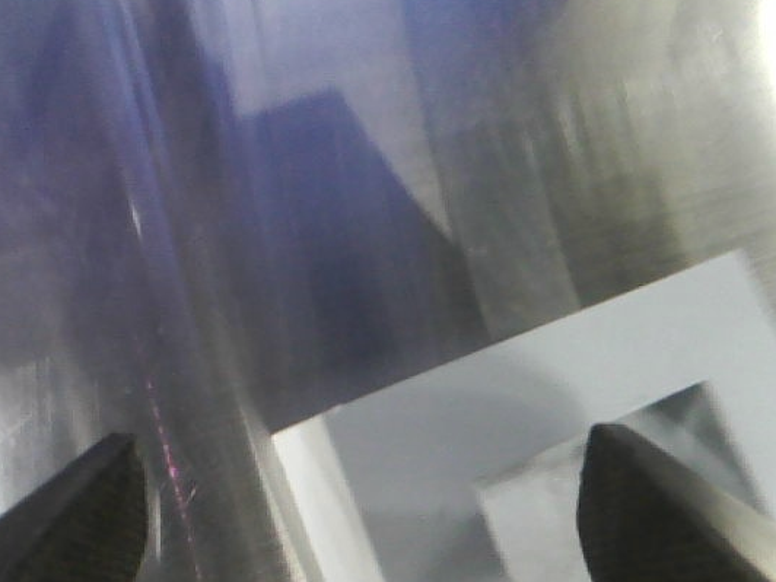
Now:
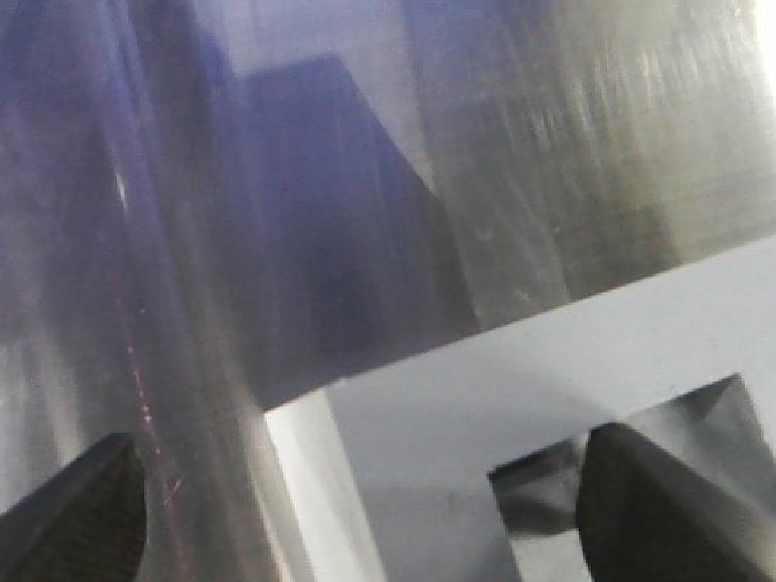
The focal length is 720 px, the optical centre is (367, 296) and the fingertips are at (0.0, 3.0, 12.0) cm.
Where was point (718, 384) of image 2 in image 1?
[686, 391]
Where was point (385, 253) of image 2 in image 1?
[388, 269]
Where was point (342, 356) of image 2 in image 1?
[348, 368]
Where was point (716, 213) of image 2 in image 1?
[702, 226]
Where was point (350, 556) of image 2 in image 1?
[355, 562]
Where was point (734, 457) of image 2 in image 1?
[705, 451]
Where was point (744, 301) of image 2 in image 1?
[711, 307]
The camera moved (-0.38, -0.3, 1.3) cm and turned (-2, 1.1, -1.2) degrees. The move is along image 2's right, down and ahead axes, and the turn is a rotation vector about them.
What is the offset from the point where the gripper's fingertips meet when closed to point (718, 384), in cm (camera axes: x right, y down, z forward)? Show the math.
Same point in image 1: (686, 391)
Lens distortion: small
Without the rotation = (686, 391) rotated by (2, -1.1, 1.2) degrees = (667, 371)
Parallax in x = 667 - 718 = -51 px
Pixels from centre = 667 - 367 = 300 px
Depth = (focal length · move right - pixels from centre · move ahead) / parallax = (720 · (-0.38) - 300 · 1.3) / (-51) = (-273.6 - 390) / (-51) = -663.6 / (-51) = 13.0 cm
Right of the camera = (x - centre x) · depth / focal length = (718 - 367) · 13.0 / 720 = 6.3 cm
Down from the camera = (y - centre y) · depth / focal length = (384 - 296) · 13.0 / 720 = 1.6 cm
From the fingertips = (right, down, depth) - fingertips = (6.3, 1.6, 13.0) - (0.0, 3.0, 12.0) = (6.3, -1.4, 1.0) cm
Would the fingertips close on that exact spot? no
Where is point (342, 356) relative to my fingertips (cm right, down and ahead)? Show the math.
Same point in image 1: (348, 368)
Lens distortion: small
Without the rotation = (348, 368) rotated by (2, -1.1, 1.2) degrees = (333, 342)
Parallax in y = 342 - 356 = -14 px
Pixels from centre = 342 - 296 = 46 px
Depth = (focal length · move down - pixels from centre · move ahead) / parallax = (720 · (-0.3) - 46 · 1.3) / (-14) = (-216 - 59.8) / (-14) = -275.8 / (-14) = 19.7 cm
Right of the camera = (x - centre x) · depth / focal length = (342 - 367) · 19.7 / 720 = -0.7 cm
Down from the camera = (y - centre y) · depth / focal length = (356 - 296) · 19.7 / 720 = 1.6 cm
From the fingertips = (right, down, depth) - fingertips = (-0.7, 1.6, 19.7) - (0.0, 3.0, 12.0) = (-0.7, -1.4, 7.7) cm
Would the fingertips close on that exact spot? no
